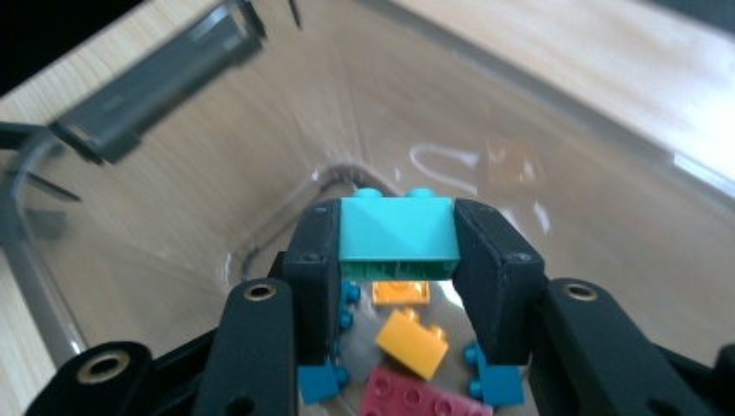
What's the camera depth reading for the teal brick at x=399, y=233? Answer: 9.9 centimetres
What's the camera depth reading for the surface at x=527, y=149? Answer: 25.9 centimetres
What's the camera depth reading for the surface at x=468, y=156? Answer: 26.2 centimetres
